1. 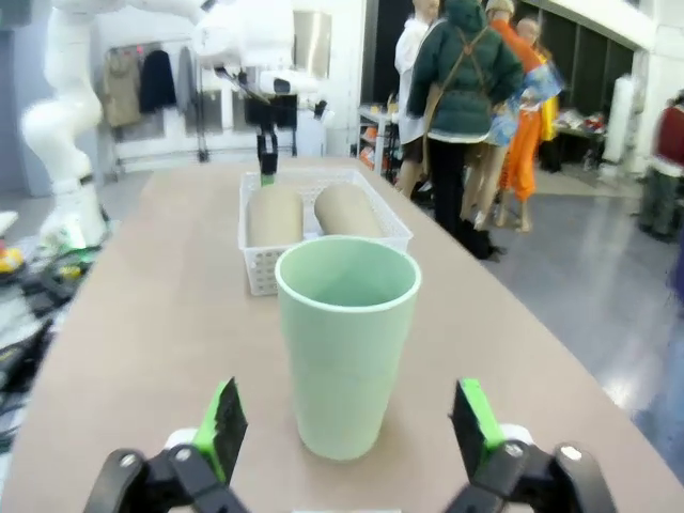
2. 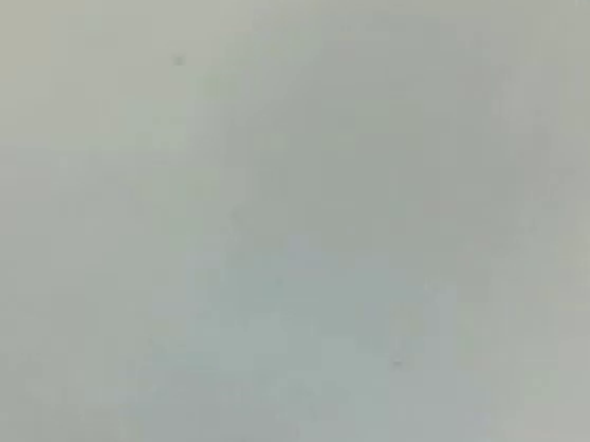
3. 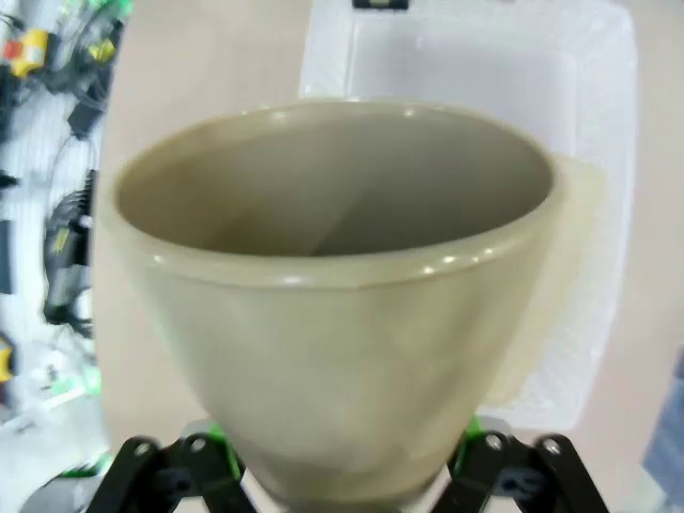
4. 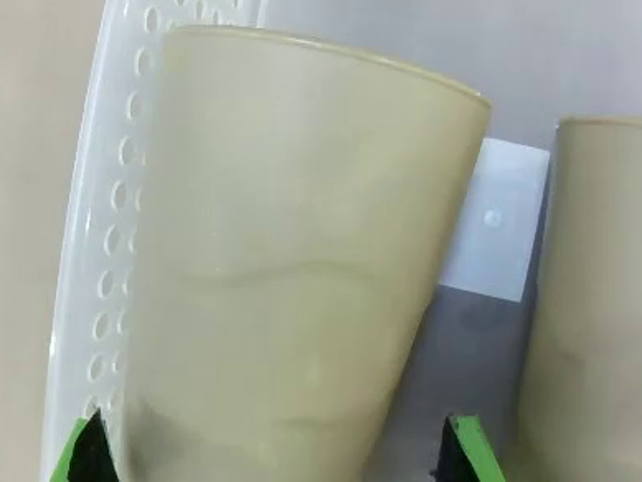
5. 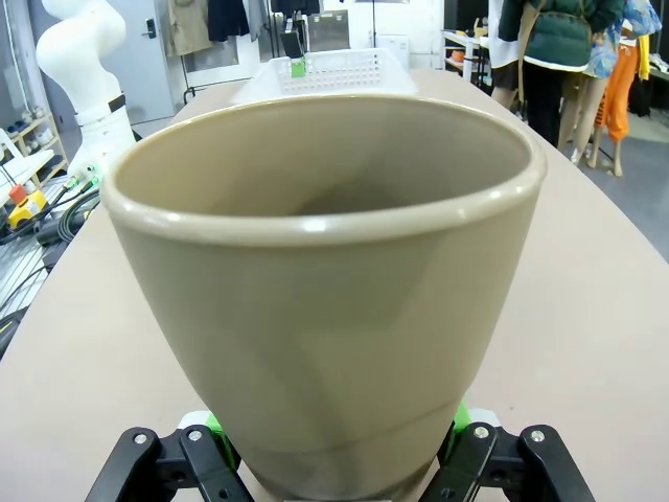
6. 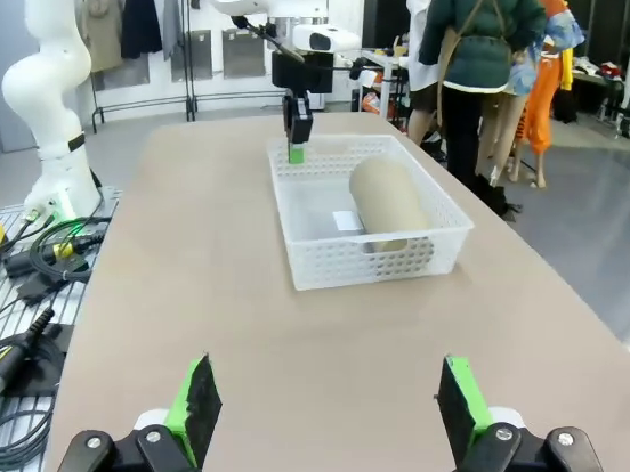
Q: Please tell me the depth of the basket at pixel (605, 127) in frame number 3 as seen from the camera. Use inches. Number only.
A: 9.8
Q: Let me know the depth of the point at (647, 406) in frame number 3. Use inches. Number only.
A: 10.4
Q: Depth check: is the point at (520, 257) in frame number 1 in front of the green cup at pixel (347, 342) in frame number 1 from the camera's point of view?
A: no
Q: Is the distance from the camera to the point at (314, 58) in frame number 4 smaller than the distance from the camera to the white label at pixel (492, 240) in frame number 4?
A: yes
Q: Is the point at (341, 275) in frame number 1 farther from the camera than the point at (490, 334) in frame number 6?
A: no
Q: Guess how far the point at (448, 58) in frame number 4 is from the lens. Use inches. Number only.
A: 7.8
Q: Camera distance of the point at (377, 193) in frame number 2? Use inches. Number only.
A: 11.9
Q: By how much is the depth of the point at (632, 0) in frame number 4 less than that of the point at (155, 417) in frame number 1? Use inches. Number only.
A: 4.7
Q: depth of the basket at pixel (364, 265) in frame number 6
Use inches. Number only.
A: 17.7
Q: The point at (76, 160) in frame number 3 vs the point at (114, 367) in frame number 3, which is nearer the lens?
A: point at (114, 367) in frame number 3
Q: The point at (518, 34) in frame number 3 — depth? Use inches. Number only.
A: 10.0
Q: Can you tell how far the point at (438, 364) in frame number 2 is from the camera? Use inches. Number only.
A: 11.3
